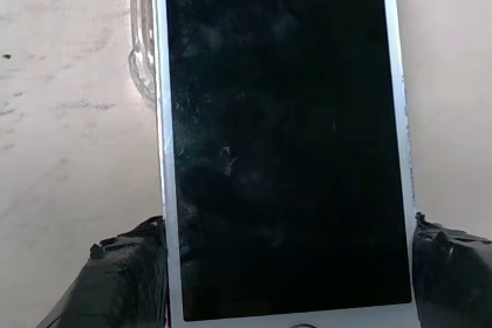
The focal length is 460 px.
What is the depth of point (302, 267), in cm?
9.6
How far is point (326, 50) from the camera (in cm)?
9.9
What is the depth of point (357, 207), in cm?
9.8
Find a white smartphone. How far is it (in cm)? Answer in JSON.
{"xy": [288, 198], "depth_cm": 9.7}
